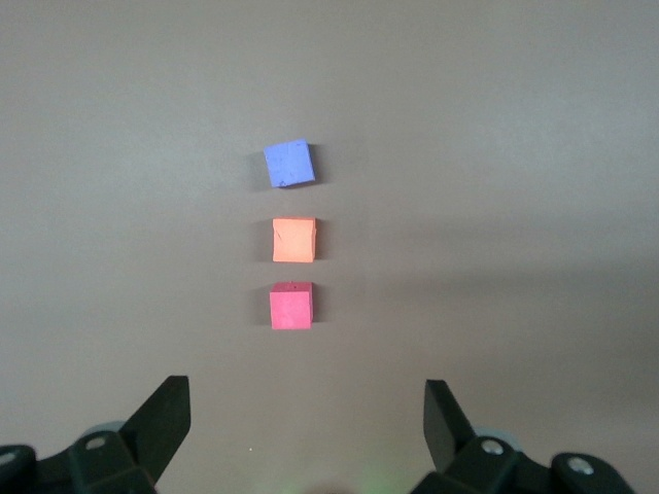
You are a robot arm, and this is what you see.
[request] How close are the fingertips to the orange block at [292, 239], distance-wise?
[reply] 441mm, roughly.
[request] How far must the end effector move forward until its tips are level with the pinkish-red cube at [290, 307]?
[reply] That'd be 440mm.
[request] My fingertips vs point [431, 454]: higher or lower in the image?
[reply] The fingertips are higher in the image.
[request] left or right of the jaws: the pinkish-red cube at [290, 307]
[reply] Left, that's it.
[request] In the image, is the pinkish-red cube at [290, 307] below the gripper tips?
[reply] No.
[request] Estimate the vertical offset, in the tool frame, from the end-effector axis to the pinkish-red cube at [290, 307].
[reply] Go 61mm down.
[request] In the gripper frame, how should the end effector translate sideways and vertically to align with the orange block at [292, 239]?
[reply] The gripper should go 50mm left and 42mm up.
